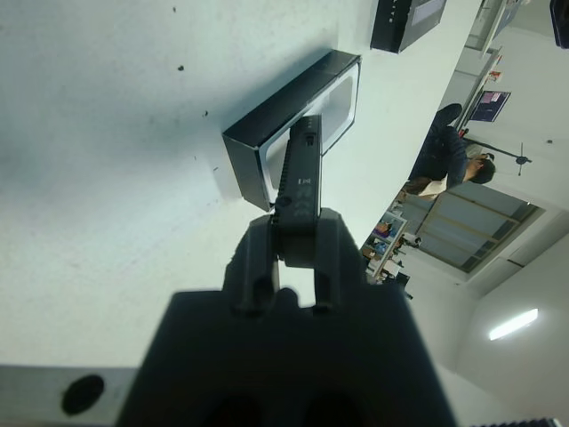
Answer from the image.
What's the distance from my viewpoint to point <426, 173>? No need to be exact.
From the viewpoint of this photo, point <426, 173> is 225 cm away.
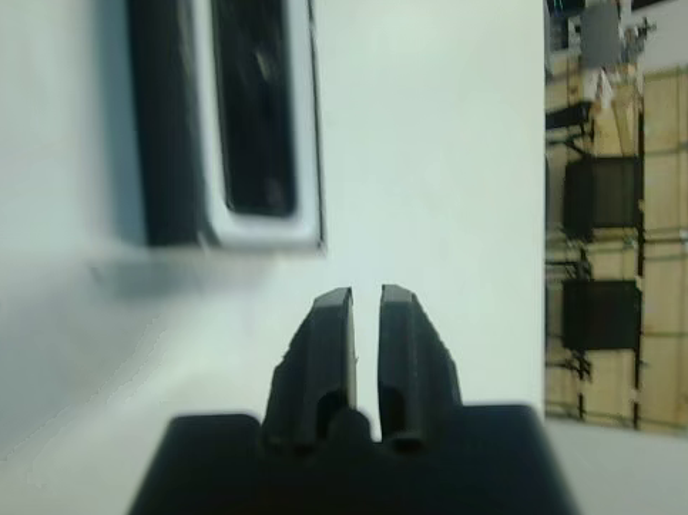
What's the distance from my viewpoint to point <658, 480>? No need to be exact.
From the viewpoint of this photo, point <658, 480> is 202 cm away.
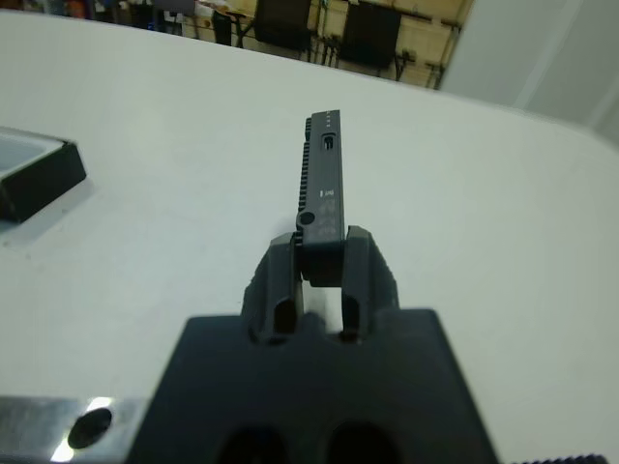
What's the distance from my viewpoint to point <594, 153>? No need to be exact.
From the viewpoint of this photo, point <594, 153> is 48 cm away.
